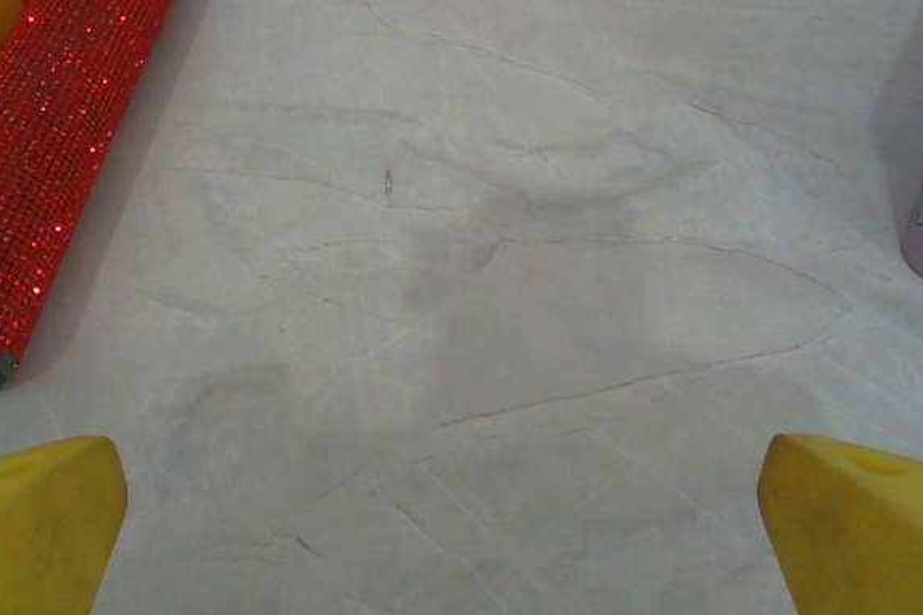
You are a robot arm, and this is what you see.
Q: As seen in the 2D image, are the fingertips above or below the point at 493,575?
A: above
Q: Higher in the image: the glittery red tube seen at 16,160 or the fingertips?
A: the glittery red tube seen at 16,160
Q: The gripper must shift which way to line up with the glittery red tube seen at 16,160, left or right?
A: left
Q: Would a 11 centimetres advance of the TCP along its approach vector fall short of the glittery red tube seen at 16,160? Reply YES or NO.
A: NO
